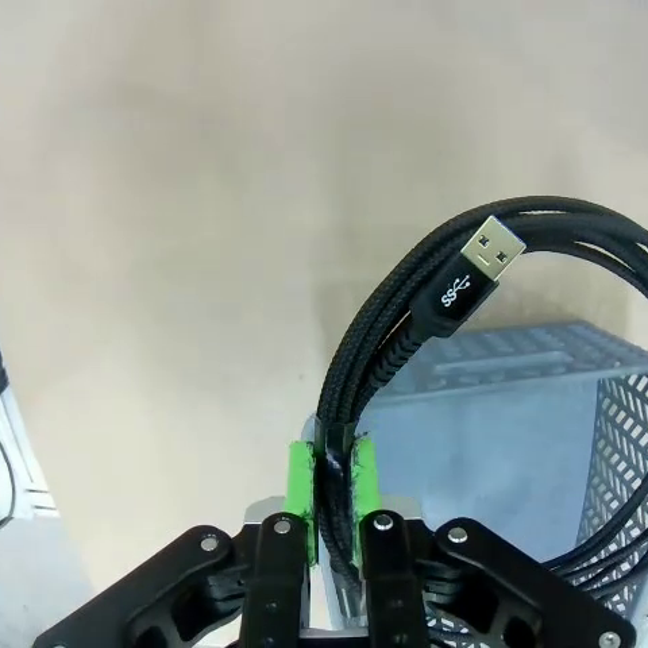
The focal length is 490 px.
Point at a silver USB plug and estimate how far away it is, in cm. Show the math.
Position in the image: (490, 250)
Opposite edges: (475, 233), (510, 264)
Size in the image = sqrt((510 - 475)**2 + (264 - 233)**2) = 47 px
True size ~ 1.1 cm
Distance = focal length * true size / size in the image = 490 * 1.1 / 47 = 11.5 cm
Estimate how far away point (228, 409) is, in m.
0.37
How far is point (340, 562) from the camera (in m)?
0.15
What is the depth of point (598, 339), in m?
0.27
